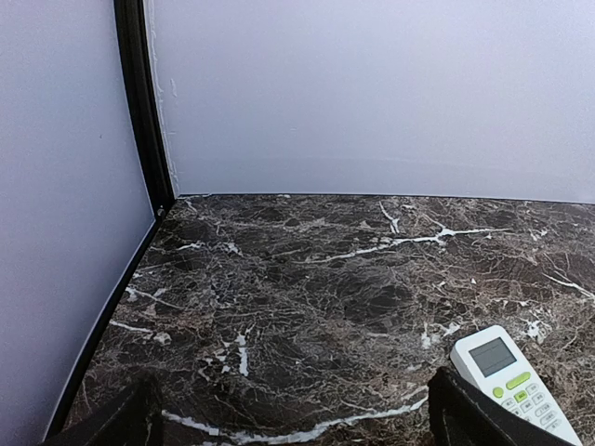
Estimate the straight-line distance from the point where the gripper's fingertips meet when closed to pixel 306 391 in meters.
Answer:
0.131

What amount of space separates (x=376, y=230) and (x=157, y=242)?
0.257m

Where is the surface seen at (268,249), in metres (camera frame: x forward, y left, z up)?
(0.340, 0.023, -0.027)

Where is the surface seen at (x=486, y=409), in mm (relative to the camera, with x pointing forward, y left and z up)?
(61, -50, -47)

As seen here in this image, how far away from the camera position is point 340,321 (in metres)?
0.258

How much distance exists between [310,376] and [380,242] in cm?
17.8

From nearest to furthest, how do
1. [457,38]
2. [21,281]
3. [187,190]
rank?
[21,281] < [457,38] < [187,190]

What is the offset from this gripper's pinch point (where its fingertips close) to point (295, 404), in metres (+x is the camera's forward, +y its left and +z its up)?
(0.105, -0.001, -0.071)

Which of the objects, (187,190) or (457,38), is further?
(187,190)

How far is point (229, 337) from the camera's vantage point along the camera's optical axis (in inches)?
9.69

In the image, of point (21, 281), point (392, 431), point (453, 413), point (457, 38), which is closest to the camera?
point (453, 413)

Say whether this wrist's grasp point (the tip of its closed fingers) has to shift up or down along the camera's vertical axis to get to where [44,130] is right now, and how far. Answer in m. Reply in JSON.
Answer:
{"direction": "up", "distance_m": 0.141}

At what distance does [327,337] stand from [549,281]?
26.7 cm

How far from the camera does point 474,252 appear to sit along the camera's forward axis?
32.3 centimetres

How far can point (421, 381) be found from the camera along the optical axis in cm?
20.5

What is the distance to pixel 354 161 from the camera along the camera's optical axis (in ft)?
1.431

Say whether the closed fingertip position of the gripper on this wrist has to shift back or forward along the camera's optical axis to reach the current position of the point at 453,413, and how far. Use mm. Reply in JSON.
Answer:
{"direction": "back", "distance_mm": 17}

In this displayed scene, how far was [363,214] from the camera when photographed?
1.285 ft

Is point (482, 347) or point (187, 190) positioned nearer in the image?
point (482, 347)

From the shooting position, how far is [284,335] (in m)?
0.248

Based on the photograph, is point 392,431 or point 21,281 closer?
point 392,431

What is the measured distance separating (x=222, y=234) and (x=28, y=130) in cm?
23.9

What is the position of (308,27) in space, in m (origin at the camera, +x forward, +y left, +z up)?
(0.343, -0.023, 0.243)

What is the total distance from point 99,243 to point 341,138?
0.335 m

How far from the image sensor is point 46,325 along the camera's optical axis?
21.7 cm

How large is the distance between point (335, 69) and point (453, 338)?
0.333 meters

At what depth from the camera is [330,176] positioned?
0.451 meters
